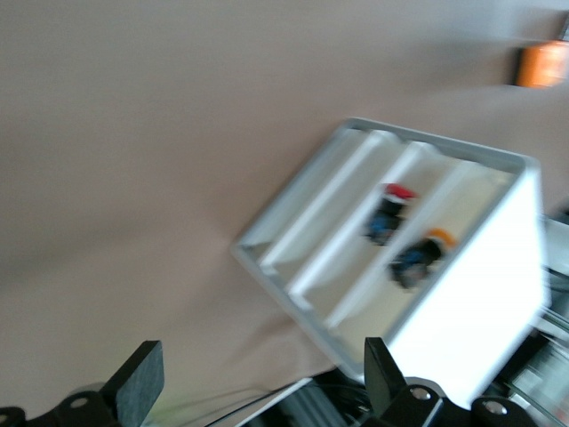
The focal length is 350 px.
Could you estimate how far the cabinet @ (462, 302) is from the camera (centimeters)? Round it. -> Around 38 centimeters
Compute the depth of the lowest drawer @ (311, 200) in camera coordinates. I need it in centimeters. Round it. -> Around 47 centimeters
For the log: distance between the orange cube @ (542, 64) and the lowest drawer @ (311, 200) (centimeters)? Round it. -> Around 62 centimeters
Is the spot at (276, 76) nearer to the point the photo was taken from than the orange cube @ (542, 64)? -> Yes
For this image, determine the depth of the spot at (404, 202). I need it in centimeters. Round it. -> Around 43 centimeters
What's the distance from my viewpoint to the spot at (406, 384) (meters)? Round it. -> Around 0.11 meters
